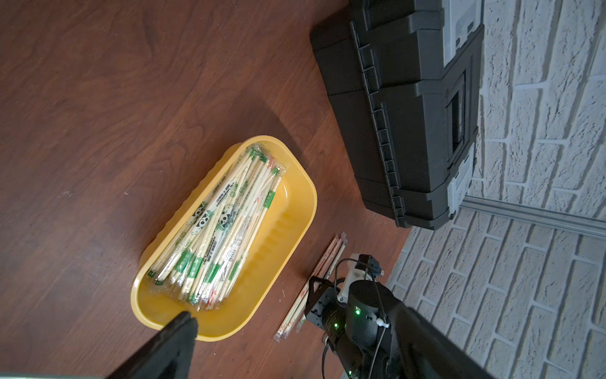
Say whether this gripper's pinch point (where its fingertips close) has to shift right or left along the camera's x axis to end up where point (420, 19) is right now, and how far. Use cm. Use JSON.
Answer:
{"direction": "right", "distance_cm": 13.2}

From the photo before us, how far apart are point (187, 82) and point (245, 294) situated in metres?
0.289

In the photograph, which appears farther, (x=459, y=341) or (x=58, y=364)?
(x=459, y=341)

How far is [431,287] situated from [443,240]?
0.172 metres

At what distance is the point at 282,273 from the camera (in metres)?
0.417

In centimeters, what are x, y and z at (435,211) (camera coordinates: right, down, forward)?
(26.7, 3.7, 41.7)

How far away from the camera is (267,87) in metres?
0.317

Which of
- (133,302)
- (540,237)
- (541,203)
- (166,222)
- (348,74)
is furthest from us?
(540,237)

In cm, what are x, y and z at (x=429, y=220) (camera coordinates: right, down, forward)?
(26.5, 5.5, 43.4)

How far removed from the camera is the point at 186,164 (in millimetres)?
269

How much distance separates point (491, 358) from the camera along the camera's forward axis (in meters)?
0.617

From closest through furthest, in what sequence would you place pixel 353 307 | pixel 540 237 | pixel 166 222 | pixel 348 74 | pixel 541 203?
pixel 166 222
pixel 353 307
pixel 348 74
pixel 541 203
pixel 540 237

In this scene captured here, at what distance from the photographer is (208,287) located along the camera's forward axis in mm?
306

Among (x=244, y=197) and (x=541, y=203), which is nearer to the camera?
(x=244, y=197)

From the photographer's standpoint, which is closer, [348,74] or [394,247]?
[348,74]

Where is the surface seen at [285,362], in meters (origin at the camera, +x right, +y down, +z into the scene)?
(-0.032, 0.368, 0.489)

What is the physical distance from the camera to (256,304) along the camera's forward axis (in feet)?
1.043

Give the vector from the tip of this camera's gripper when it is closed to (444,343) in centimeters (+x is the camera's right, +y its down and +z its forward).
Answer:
(4.8, -0.3, -2.4)

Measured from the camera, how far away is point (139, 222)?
25.0cm

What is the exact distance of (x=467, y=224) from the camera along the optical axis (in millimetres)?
792

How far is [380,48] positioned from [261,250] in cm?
32.6

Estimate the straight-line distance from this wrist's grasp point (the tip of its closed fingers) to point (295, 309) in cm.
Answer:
41.8

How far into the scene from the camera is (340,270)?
538mm

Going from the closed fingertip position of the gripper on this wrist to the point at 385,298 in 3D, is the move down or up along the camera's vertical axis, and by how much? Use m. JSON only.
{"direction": "down", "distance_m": 0.086}

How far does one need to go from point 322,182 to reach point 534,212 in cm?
70.9

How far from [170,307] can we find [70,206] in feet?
0.501

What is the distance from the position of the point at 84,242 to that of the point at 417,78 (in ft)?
1.384
